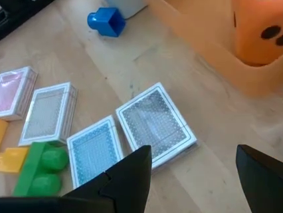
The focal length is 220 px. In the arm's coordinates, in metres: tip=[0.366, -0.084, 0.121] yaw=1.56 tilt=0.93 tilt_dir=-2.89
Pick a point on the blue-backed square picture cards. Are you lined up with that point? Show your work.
Blue-backed square picture cards: pixel (96, 149)
Spot straight below the gripper: (224, 194)
Gap right in the picture ≈ -0.137 m
Gap up in the picture ≈ 0.053 m
Picture right, in the arm's axes = (cos(yaw), sin(yaw)) = (cos(1.56), sin(1.56)) = (0.011, 1.000)
Picture up, in the arm's axes = (-sin(yaw), cos(yaw)) = (-1.000, 0.011)
Move = gap right · picture right + gap up · picture up = -0.137 · (0.011, 1.000) + 0.053 · (-1.000, 0.011) = (-0.055, -0.136) m
Target = tip + move = (0.366, -0.084) + (-0.055, -0.136) = (0.311, -0.220) m
Length of the move = √((-0.055)² + (-0.136)²) = 0.147 m
Lined up (within 0.02 m)? 0.147 ≥ 0.02, so no
